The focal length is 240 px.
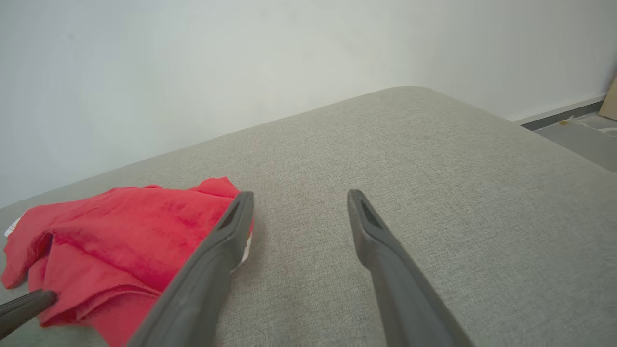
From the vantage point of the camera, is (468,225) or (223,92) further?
(223,92)

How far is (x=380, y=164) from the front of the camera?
264mm

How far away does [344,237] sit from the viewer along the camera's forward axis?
0.659ft

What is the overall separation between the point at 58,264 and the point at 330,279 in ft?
0.745

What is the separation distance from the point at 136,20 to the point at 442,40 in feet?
2.297

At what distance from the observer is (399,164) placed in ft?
0.845

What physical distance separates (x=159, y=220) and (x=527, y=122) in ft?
3.380

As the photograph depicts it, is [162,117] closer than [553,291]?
No

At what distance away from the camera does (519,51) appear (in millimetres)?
617

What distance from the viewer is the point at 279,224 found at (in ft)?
0.736

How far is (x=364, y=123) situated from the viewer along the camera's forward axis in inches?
13.81

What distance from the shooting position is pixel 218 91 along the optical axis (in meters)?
0.570

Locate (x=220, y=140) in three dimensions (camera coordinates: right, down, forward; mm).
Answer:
(-163, -94, 431)

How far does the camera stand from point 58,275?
0.177 m

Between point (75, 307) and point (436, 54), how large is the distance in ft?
2.592

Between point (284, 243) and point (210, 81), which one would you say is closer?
point (284, 243)

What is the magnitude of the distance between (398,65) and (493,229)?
0.552 meters

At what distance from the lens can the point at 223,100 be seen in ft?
1.912

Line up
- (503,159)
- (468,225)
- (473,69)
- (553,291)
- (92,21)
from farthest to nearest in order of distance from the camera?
(473,69) → (92,21) → (503,159) → (468,225) → (553,291)

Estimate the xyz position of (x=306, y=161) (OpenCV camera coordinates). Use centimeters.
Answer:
(-0.4, -3.8, 29.6)

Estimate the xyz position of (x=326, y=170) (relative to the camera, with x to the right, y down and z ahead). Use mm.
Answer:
(20, -24, 273)

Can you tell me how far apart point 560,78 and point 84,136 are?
4.477ft

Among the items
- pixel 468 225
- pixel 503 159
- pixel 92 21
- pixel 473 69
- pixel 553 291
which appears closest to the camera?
pixel 553 291
